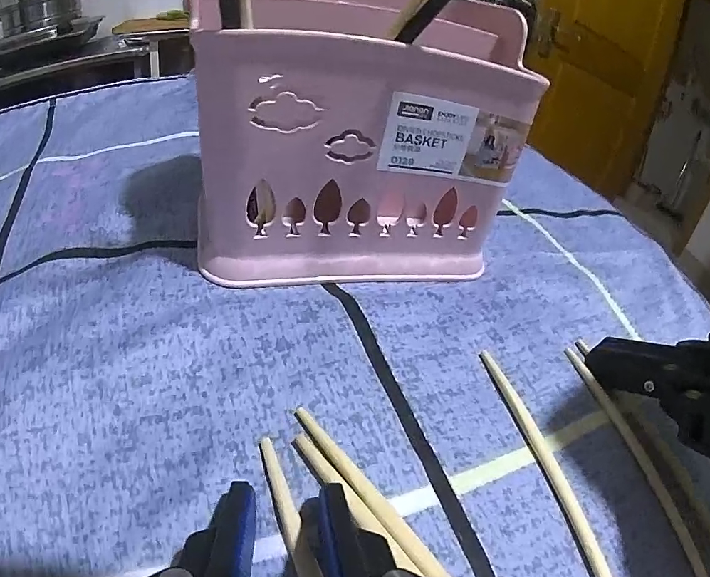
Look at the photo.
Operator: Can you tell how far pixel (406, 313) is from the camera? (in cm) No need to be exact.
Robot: Somewhere near 19 centimetres.
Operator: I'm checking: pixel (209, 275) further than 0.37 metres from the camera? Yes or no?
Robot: no
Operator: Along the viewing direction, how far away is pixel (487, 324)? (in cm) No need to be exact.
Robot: Its depth is about 19 centimetres.
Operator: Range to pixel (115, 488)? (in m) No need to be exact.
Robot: I'd estimate 0.10 metres.
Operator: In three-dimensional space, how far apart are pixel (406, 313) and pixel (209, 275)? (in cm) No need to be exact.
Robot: approx 9 centimetres
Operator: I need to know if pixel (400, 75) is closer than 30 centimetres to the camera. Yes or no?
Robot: yes
